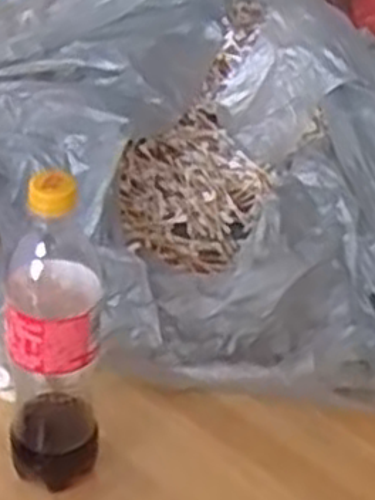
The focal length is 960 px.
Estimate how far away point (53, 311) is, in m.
0.641
